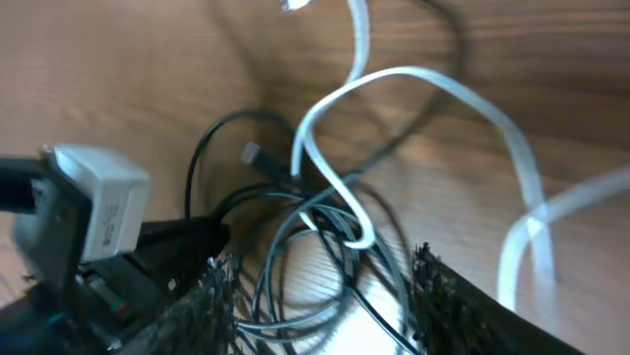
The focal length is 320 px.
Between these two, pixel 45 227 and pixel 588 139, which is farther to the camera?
pixel 588 139

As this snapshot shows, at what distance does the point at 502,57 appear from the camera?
171mm

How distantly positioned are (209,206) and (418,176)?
0.547 ft

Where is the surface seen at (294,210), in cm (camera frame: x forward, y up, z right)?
(22.1, -2.4, -1.2)

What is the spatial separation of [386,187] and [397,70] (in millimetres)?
73

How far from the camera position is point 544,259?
0.157 meters

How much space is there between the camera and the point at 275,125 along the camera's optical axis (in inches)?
9.34

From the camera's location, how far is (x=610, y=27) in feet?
0.496

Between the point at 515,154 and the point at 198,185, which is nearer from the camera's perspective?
the point at 515,154

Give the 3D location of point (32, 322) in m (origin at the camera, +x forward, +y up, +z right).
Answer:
(0.146, -0.068, -0.129)

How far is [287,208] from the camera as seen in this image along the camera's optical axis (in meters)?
0.228

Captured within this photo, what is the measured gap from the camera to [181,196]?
0.913ft

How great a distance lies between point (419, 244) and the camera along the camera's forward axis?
0.608 feet

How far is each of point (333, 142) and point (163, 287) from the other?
0.133m

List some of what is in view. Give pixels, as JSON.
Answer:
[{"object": "white cable", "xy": [404, 72]}]

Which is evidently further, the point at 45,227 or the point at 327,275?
the point at 327,275

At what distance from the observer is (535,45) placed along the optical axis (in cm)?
16.4

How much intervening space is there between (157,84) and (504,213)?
30.2cm
